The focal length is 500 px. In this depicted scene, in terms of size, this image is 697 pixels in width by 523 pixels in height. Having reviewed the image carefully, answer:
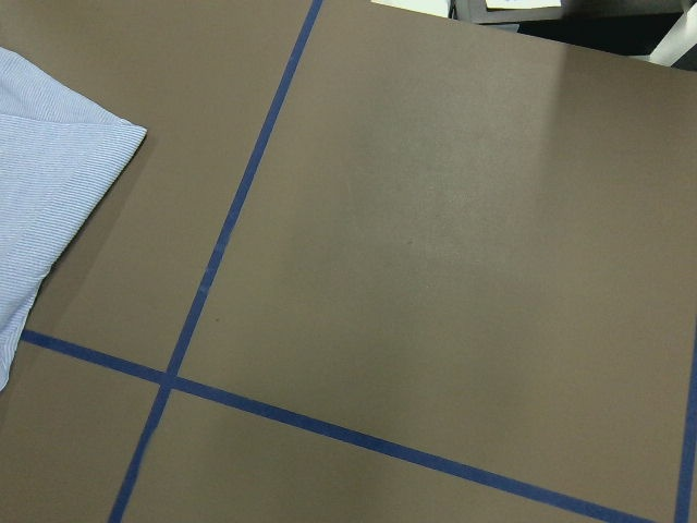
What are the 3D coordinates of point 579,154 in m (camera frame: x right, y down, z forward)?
(0.206, -0.095, 0.452)

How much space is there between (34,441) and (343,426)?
0.243m

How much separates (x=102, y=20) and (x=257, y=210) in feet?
0.885

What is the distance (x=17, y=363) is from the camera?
1.351 ft

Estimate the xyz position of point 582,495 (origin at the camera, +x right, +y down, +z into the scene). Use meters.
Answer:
(0.172, 0.175, 0.373)

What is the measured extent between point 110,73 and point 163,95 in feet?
0.202

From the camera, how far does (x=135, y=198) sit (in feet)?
1.485

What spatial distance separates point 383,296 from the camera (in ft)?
1.376

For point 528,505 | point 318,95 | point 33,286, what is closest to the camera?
point 528,505

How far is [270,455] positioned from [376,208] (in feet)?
0.721

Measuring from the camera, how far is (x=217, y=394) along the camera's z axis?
0.401 metres

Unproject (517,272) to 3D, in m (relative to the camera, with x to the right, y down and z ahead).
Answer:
(0.141, 0.011, 0.422)

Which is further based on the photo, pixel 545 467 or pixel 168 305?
pixel 168 305

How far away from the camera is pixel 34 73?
1.613ft

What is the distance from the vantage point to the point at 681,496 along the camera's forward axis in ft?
1.215

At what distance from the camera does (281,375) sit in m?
0.403

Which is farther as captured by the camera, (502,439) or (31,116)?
(31,116)

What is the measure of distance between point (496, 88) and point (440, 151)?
0.085m

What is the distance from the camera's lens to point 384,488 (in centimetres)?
37.8

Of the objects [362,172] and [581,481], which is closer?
[581,481]

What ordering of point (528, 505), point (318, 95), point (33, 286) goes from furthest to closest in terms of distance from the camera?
point (318, 95)
point (33, 286)
point (528, 505)

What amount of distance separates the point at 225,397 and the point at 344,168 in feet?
0.722

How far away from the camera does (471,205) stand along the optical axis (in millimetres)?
440
